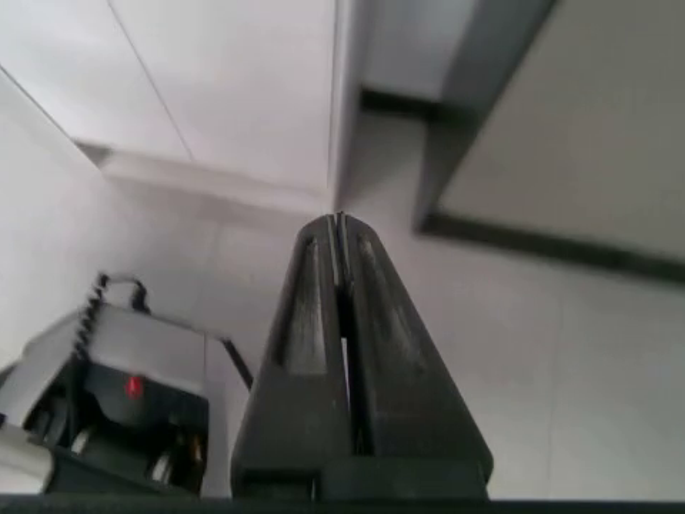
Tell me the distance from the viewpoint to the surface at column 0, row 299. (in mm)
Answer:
935 millimeters
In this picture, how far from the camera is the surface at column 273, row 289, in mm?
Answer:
959 millimeters
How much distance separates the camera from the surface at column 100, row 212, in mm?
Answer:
960 millimeters
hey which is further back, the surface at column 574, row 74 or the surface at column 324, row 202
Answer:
the surface at column 324, row 202
